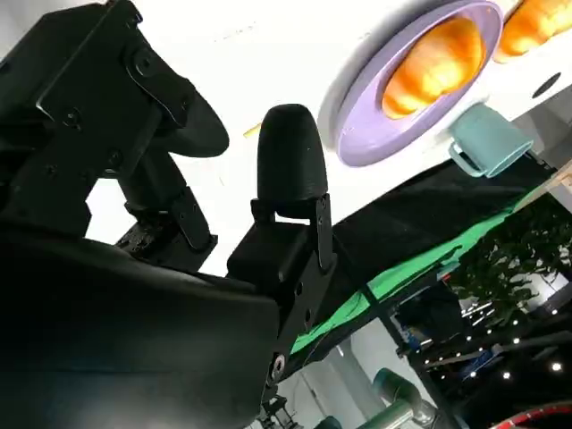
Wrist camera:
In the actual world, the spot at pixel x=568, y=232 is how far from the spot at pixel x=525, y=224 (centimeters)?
37.9 cm or so.

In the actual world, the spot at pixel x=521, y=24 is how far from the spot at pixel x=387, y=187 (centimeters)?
30.9 cm or so.

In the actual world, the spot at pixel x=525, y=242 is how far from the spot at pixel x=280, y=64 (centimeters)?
442.9 cm or so.

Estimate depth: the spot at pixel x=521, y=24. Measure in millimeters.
Close to 361 mm.

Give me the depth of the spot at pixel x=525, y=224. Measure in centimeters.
That's 382.2 cm.

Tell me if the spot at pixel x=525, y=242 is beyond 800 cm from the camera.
no

